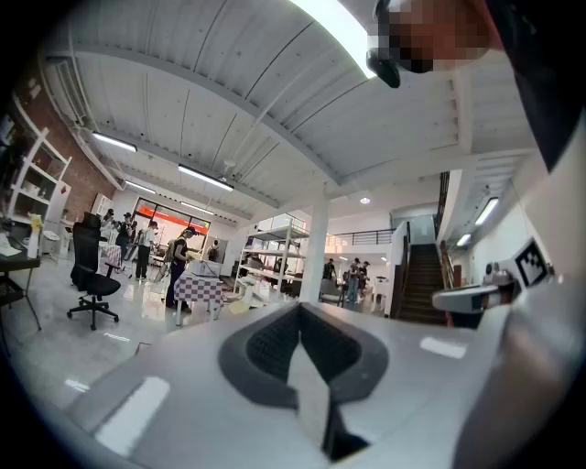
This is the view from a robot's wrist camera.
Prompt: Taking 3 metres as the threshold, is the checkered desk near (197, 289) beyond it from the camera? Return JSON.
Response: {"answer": false}

